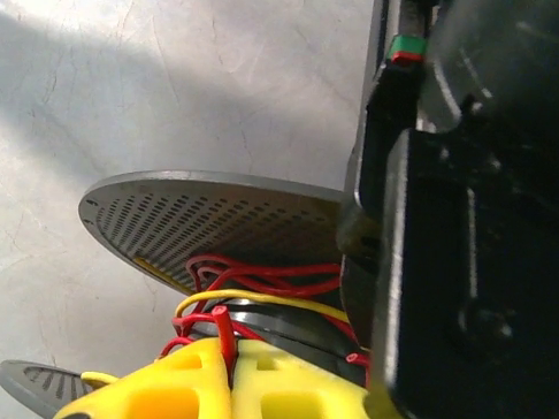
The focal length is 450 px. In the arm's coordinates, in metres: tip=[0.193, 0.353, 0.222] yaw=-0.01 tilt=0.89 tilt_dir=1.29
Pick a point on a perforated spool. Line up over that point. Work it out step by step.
Perforated spool: at (165, 216)
Where the gripper would land: (229, 365)
Error right in the picture ≈ -0.006 m
Error up in the picture ≈ 0.047 m
Picture right, in the arm's axes = (cos(yaw), sin(yaw)) = (cos(-0.01), sin(-0.01)) = (1.000, -0.010)
Picture up, in the arm's axes = (-sin(yaw), cos(yaw)) = (0.010, 1.000)
Move = error right × picture right + error up × picture up = -0.006 × (1.000, -0.010) + 0.047 × (0.010, 1.000) = (-0.006, 0.047) m
New position = tip + move = (0.193, 0.353) + (-0.006, 0.047) = (0.187, 0.400) m
Length of the move = √((-0.006)² + 0.047²) = 0.047 m
Already lined up (within 0.02 m)? 0.047 ≥ 0.02, so no
